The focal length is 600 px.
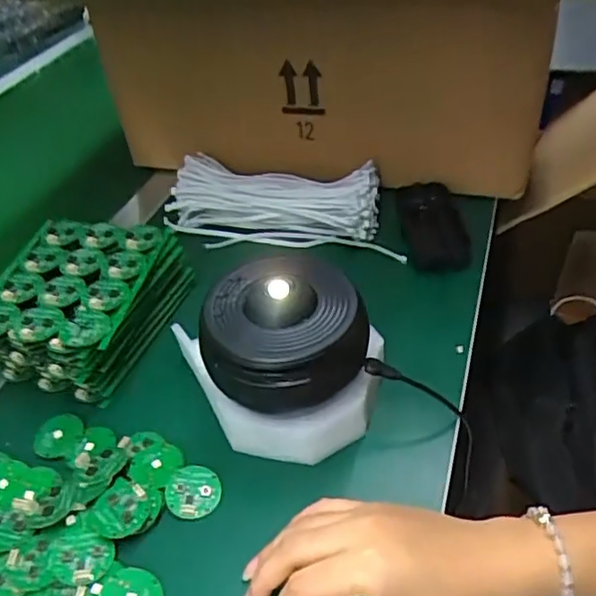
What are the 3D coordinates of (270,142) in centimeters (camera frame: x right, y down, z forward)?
(-2.9, -16.4, 63.5)

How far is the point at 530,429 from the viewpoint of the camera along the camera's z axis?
0.743m

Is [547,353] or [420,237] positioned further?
[547,353]

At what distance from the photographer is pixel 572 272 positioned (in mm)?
968

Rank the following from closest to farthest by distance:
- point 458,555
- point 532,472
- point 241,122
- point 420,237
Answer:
point 458,555, point 420,237, point 241,122, point 532,472

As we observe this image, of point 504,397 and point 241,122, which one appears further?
point 504,397

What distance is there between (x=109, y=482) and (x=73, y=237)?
208 mm

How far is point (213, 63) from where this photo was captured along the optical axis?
0.525m

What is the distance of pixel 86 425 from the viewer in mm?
431

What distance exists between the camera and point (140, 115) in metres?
0.623

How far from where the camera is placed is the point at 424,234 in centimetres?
55.0

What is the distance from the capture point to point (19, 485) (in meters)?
0.395

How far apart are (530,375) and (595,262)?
30.9 centimetres

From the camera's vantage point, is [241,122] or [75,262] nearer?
[75,262]

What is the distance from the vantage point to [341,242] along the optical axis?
0.549m

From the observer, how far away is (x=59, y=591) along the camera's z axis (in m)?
0.341

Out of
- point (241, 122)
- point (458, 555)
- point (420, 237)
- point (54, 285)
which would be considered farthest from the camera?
point (241, 122)

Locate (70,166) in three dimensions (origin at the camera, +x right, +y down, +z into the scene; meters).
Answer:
(-0.317, -0.183, 0.839)

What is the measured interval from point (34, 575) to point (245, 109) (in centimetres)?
42.9

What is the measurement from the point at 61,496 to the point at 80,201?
0.597 metres

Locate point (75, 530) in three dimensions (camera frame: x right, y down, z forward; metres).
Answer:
(-0.135, 0.141, 0.366)

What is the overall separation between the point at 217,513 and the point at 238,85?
0.371m

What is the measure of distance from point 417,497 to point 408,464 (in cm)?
2.4
